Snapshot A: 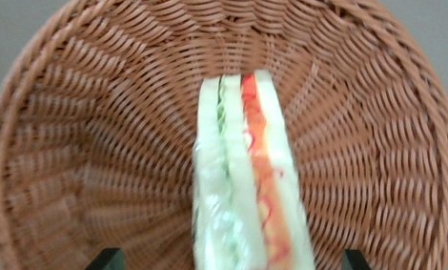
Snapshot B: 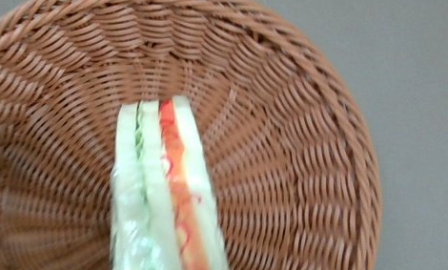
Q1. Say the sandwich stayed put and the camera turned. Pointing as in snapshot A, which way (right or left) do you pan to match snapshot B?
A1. right

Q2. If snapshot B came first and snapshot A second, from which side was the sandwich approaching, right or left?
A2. left

